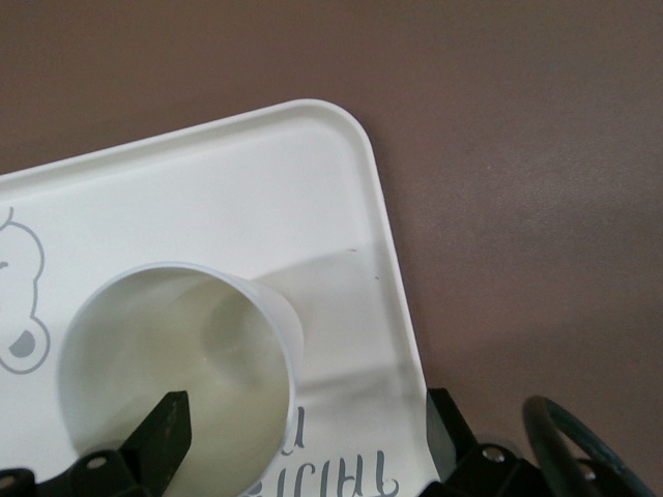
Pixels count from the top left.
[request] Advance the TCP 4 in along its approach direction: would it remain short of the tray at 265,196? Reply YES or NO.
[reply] NO
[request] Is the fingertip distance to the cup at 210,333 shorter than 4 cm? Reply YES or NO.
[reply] NO
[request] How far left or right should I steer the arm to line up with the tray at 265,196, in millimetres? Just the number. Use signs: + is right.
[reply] -24
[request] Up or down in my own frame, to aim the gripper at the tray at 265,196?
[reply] up
